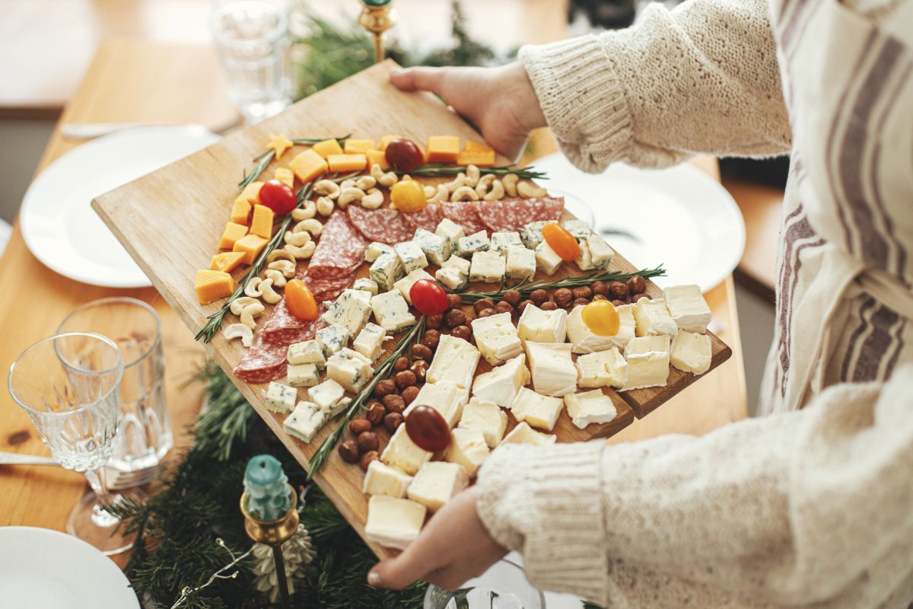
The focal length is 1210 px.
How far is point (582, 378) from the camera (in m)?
0.83
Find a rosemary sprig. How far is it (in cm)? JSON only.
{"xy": [563, 283], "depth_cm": 88.3}
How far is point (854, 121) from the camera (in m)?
0.64
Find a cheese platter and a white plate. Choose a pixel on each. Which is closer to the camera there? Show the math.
Cheese platter: at (403, 298), depth ≈ 86.7 cm
White plate: at (659, 218), depth ≈ 111.7 cm
Comparison: 86.7 < 111.7
Closer to the camera: cheese platter
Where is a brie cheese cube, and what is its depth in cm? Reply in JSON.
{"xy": [393, 521], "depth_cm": 74.8}
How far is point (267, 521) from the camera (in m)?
0.71
